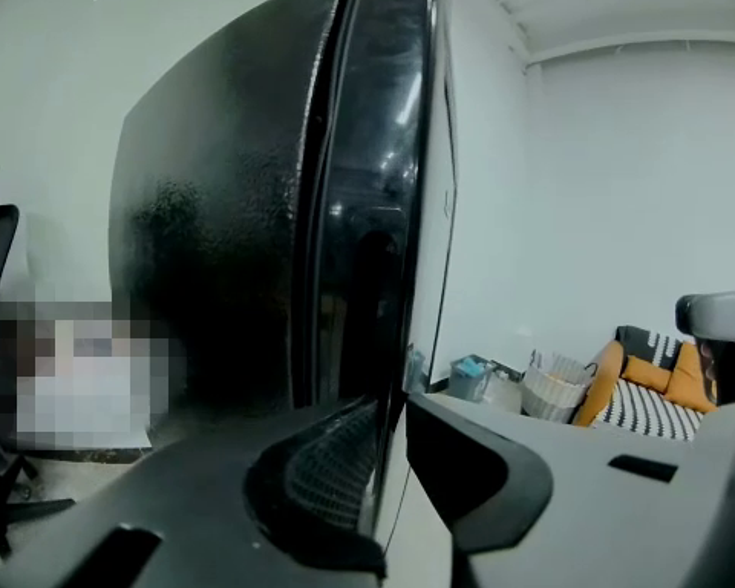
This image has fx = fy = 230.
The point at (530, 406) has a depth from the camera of 1.01 m.
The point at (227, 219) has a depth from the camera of 0.11 m.
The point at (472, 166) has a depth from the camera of 1.10 m.
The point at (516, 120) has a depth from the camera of 1.23 m.
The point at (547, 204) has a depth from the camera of 1.36 m.
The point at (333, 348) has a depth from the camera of 0.12 m.
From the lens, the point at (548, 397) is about 0.90 m away.
